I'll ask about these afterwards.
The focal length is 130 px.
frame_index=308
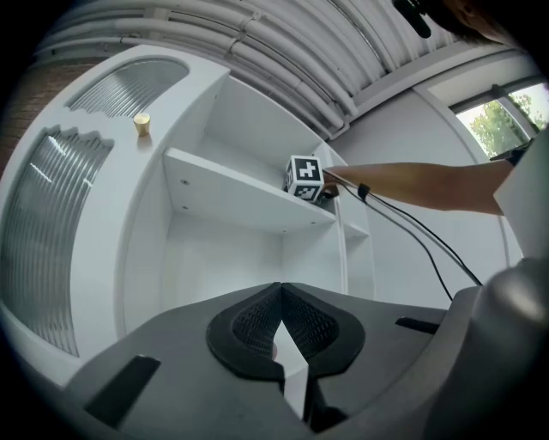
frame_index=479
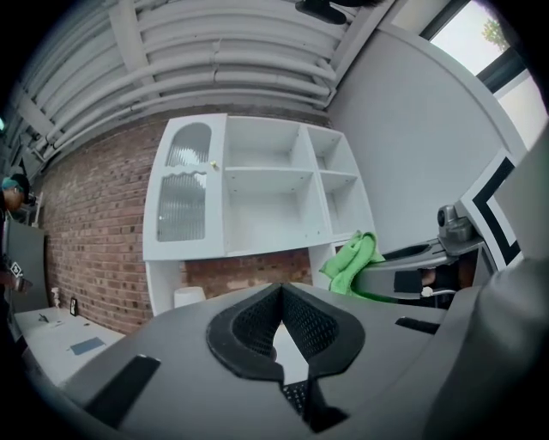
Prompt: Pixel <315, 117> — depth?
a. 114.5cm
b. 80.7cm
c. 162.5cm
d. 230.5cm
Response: a. 114.5cm

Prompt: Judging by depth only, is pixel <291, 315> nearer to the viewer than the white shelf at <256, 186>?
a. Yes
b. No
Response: a. Yes

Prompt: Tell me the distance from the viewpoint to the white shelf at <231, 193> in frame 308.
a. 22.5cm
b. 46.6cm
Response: a. 22.5cm

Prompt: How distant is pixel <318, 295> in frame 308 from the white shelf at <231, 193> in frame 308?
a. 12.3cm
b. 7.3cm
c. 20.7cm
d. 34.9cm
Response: c. 20.7cm

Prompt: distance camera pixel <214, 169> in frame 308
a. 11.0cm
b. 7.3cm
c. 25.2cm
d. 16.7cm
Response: d. 16.7cm

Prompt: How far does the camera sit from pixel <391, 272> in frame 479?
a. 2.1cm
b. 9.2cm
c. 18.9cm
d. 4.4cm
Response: b. 9.2cm

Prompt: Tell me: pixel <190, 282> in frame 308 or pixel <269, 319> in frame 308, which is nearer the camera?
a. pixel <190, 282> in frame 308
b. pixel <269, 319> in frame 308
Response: b. pixel <269, 319> in frame 308

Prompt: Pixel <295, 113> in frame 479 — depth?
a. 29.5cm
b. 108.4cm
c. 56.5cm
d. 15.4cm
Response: b. 108.4cm

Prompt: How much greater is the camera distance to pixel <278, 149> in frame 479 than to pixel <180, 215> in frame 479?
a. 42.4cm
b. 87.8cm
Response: a. 42.4cm

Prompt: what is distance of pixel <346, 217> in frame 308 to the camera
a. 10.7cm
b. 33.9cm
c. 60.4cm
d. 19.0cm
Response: c. 60.4cm

